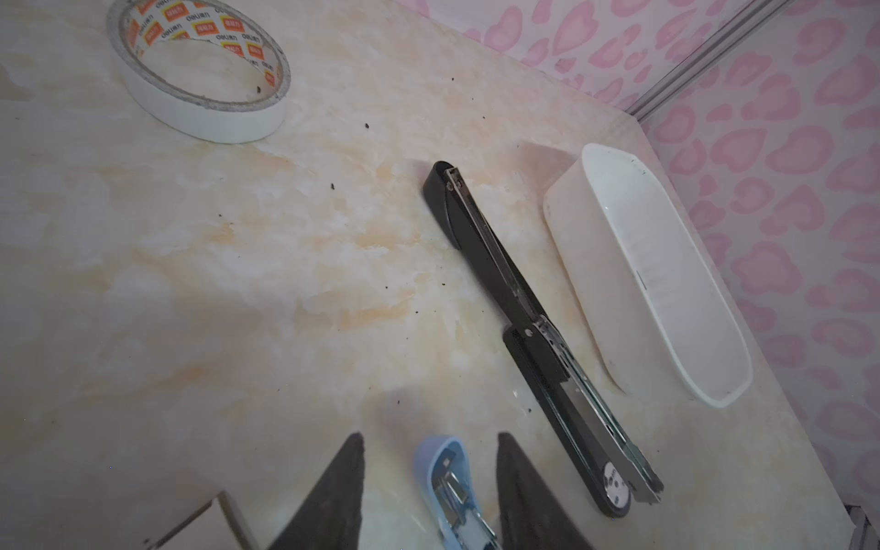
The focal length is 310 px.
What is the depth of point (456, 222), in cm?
24.7
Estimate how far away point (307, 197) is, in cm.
20.9
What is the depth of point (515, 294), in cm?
23.6
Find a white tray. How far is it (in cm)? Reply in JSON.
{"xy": [597, 230], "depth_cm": 28.0}
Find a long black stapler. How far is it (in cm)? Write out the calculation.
Pixel: (618, 476)
Opposite edges: (425, 180), (633, 499)
Apparent size = √((633 - 425)² + (499 - 180)²) = 381 px
Physical size ≈ 28.6 cm
Distance = focal length · physical size / apparent size = 310 · 28.6 / 381 = 23.3 cm
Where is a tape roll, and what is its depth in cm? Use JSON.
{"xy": [145, 24], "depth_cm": 18.5}
